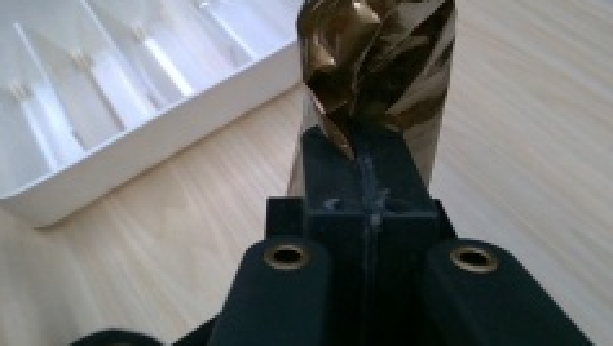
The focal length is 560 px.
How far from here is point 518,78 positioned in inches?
15.01

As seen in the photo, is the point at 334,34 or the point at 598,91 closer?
the point at 334,34

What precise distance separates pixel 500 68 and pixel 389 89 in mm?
307

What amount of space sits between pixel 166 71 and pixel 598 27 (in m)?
0.318

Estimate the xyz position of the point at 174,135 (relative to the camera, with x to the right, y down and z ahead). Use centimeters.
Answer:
(-8.2, -2.4, 34.7)

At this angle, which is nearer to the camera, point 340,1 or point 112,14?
point 340,1

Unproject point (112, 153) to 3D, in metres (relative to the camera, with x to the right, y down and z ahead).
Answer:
(-0.113, -0.011, 0.323)

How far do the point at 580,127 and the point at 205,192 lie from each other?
0.780 feet

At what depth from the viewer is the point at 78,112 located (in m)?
0.398

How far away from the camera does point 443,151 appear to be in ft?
1.161

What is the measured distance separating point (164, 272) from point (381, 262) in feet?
0.865

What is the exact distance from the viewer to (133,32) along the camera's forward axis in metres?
0.428

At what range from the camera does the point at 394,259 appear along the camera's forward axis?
8.2cm

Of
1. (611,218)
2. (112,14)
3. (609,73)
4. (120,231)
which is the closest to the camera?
(611,218)

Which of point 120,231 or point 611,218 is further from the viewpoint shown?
point 120,231

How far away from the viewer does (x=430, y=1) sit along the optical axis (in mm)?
98

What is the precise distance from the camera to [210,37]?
41.5 cm

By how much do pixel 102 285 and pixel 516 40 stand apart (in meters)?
0.322

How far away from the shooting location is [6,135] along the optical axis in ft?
1.267

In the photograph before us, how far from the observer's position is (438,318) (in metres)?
0.071

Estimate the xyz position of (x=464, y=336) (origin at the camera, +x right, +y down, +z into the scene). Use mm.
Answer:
(17, 18, 64)

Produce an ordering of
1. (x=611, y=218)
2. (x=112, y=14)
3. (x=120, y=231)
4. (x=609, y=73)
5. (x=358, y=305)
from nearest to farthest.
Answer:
(x=358, y=305)
(x=611, y=218)
(x=120, y=231)
(x=609, y=73)
(x=112, y=14)

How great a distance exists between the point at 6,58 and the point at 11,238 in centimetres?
13.2
